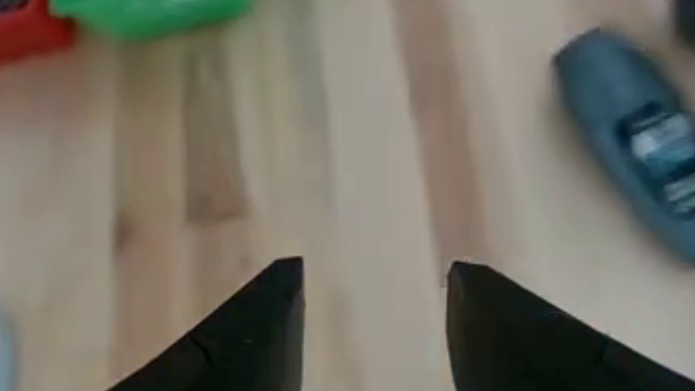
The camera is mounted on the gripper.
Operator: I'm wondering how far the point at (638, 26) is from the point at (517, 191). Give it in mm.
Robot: 109 mm
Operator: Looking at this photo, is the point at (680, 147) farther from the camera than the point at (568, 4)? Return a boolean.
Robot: false
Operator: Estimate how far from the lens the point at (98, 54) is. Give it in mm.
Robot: 405 mm
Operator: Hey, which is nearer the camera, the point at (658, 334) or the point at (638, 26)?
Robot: the point at (658, 334)
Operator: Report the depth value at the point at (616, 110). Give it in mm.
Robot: 282 mm
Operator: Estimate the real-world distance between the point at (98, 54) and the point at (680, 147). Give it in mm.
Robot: 335 mm
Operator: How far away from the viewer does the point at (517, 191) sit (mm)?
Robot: 321 mm
